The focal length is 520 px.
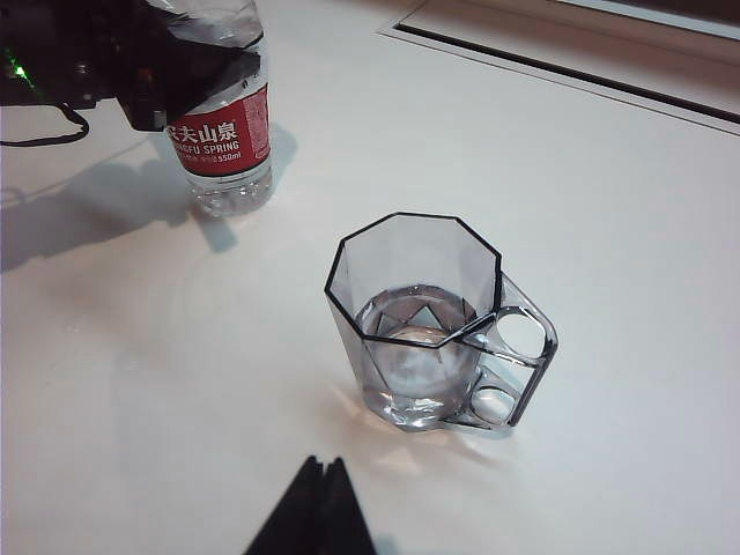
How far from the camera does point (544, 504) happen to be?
268mm

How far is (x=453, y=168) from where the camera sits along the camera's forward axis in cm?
43.7

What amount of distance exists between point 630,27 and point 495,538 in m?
0.537

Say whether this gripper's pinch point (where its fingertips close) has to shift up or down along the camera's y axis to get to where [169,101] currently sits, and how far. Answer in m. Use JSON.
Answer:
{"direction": "up", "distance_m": 0.140}

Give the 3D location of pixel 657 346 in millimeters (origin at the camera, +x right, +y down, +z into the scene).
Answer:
(170, 43, 320)

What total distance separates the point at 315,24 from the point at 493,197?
34.5 centimetres

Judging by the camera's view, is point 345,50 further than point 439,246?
Yes

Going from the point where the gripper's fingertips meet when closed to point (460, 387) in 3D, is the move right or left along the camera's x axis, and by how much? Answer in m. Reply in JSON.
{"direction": "right", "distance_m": 0.052}

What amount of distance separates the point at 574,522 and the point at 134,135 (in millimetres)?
473

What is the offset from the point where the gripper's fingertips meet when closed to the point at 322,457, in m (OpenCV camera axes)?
(-0.021, 0.063, 0.195)

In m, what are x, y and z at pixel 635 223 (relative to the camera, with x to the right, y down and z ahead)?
(0.188, -0.038, 0.384)

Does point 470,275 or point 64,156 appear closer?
point 470,275

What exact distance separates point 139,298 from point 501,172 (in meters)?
0.292

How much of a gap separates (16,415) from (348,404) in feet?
0.661

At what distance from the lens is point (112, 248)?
0.403 metres

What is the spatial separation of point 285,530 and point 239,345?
27.1 centimetres

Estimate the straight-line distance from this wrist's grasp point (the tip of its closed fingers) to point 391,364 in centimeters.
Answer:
14.2

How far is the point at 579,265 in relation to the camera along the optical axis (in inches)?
14.30

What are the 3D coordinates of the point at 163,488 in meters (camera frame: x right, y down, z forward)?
(-0.115, 0.115, 0.285)

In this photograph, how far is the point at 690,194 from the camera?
0.400 metres

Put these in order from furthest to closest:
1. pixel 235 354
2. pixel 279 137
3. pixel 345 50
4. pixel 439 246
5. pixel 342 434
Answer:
pixel 345 50 → pixel 279 137 → pixel 235 354 → pixel 342 434 → pixel 439 246

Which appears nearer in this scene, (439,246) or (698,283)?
(439,246)

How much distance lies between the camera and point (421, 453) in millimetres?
288

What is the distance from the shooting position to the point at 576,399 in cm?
30.2

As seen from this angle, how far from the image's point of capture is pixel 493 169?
43.3cm

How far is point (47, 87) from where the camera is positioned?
286mm

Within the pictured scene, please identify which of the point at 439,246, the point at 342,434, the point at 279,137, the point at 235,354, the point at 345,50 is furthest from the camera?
the point at 345,50
